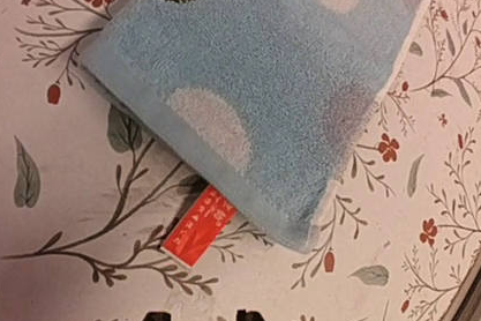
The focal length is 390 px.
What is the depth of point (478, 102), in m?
0.269
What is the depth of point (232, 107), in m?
0.168
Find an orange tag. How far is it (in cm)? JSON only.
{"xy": [212, 211], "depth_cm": 15.8}
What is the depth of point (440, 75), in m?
0.252
